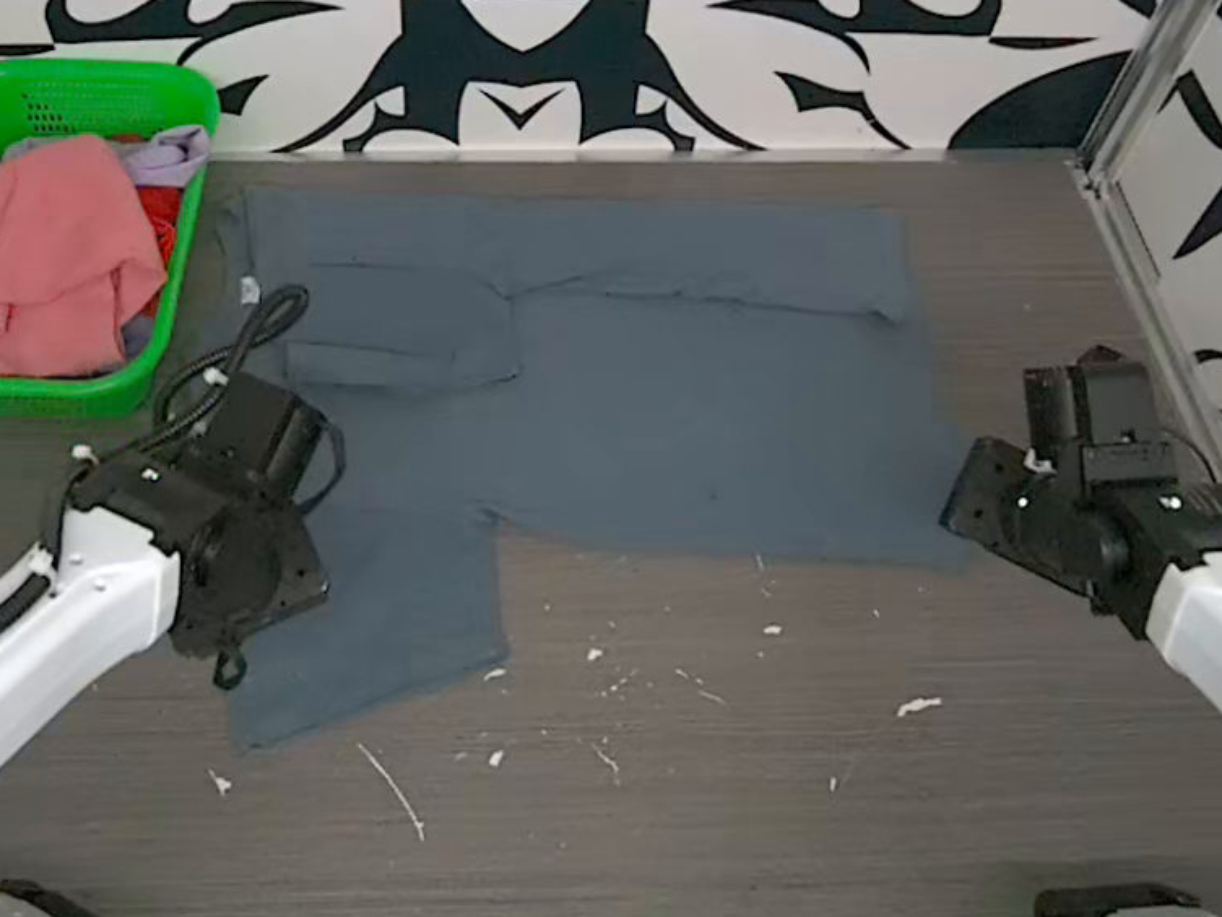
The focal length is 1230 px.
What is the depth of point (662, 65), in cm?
120.2
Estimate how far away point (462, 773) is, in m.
0.86
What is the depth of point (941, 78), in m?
1.21
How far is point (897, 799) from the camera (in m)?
0.85
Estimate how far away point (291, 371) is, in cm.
105.2
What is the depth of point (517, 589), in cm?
94.7
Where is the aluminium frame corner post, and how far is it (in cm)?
(1133, 108), 120.2 cm
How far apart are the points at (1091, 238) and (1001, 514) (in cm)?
55.8
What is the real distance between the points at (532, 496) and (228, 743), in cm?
29.3
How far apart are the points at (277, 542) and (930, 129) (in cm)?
83.3
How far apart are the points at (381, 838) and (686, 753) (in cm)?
22.0
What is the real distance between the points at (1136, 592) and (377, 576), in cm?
53.4
